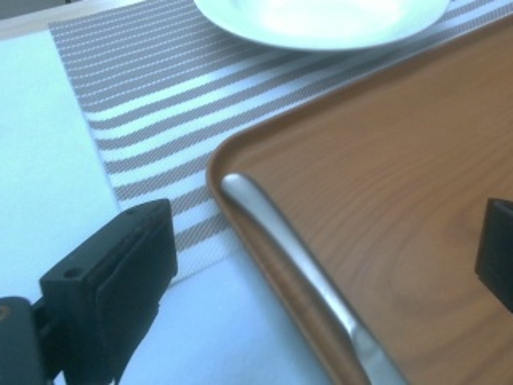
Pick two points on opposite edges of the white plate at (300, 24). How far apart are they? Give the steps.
True size ≈ 15.3 cm
Edge pixels: (217, 24), (430, 24)
Apparent size = 430 - 217 = 213 px
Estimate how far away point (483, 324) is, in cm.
15.3
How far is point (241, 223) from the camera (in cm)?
18.2
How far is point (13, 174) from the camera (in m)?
0.206
